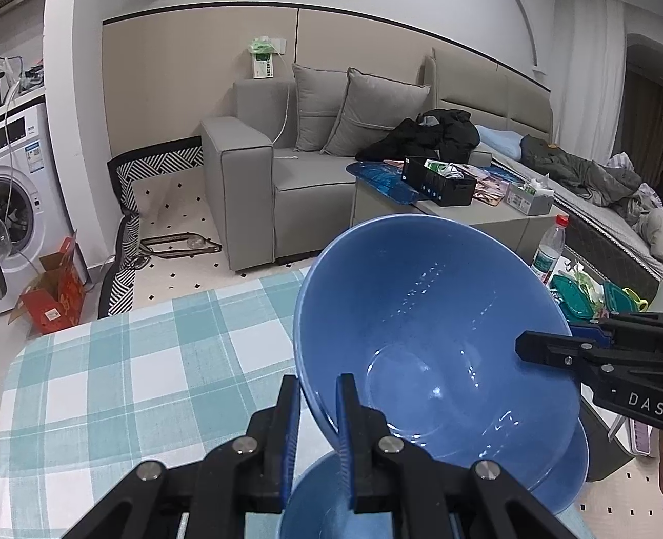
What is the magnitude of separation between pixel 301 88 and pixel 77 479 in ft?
5.218

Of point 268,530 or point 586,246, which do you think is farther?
point 586,246

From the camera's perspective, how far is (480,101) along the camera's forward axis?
6.336 ft

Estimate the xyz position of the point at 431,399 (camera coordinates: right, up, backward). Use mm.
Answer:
(67, -85, -188)

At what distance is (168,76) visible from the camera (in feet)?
3.967

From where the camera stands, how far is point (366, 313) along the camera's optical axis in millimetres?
190

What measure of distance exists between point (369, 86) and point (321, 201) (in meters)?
0.580

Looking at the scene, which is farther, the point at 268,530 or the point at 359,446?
the point at 268,530

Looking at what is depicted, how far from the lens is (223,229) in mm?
1130

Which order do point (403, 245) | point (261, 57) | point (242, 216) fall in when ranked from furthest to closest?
point (261, 57)
point (242, 216)
point (403, 245)

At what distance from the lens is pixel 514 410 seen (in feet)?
0.503

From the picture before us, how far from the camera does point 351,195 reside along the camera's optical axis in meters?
1.198

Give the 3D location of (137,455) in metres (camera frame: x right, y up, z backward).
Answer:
(-0.212, -0.197, -0.250)

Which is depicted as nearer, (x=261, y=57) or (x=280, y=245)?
(x=280, y=245)

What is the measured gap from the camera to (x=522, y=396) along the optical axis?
155 millimetres

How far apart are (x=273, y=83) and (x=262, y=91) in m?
0.067

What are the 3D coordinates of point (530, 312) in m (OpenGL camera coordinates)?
(0.130, -0.024, -0.174)

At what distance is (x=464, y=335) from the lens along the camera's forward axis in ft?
0.656

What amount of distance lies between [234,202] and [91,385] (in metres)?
0.810

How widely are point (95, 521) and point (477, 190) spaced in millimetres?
1015

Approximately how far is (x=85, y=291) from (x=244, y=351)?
3.777 feet

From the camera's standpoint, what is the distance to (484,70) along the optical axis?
1818 millimetres

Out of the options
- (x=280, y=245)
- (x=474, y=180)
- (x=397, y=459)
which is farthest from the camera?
(x=280, y=245)
